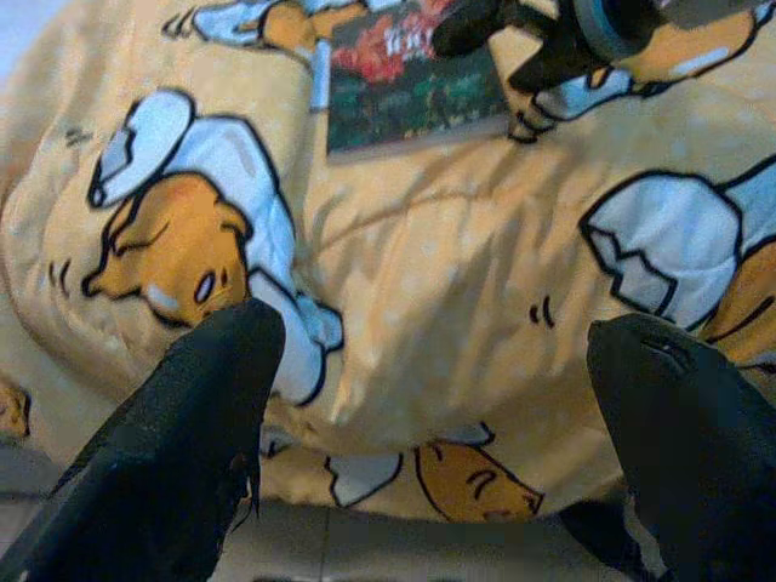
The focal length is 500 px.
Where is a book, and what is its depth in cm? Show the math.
Position in the image: (400, 100)
Edges: (330, 90), (493, 60)
Apparent size = √((493 - 330)² + (90 - 60)²) = 166 px
Physical size ≈ 13.9 cm
Depth = focal length × physical size / apparent size = 500 × 13.9 / 166 = 41.9 cm
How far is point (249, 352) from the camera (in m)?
0.083
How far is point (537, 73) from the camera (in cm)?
31.2
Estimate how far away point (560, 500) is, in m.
0.506
